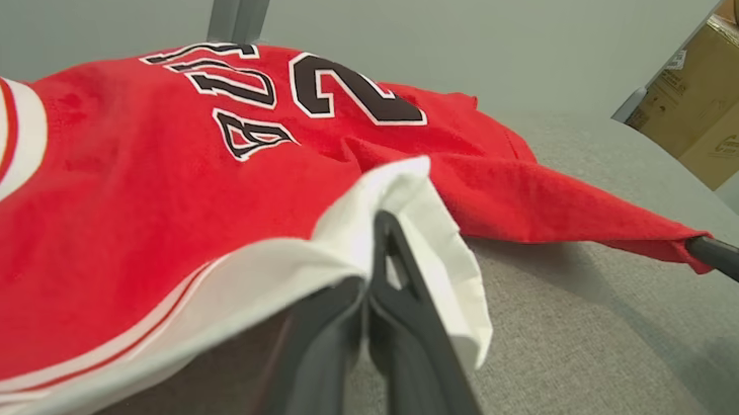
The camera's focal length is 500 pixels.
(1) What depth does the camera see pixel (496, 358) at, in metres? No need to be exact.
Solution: Roughly 0.22 m.
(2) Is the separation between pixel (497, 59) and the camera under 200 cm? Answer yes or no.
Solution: Yes.
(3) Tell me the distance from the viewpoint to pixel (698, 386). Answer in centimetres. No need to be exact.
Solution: Roughly 27 cm.
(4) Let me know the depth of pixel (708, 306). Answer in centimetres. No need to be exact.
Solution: Roughly 33 cm.
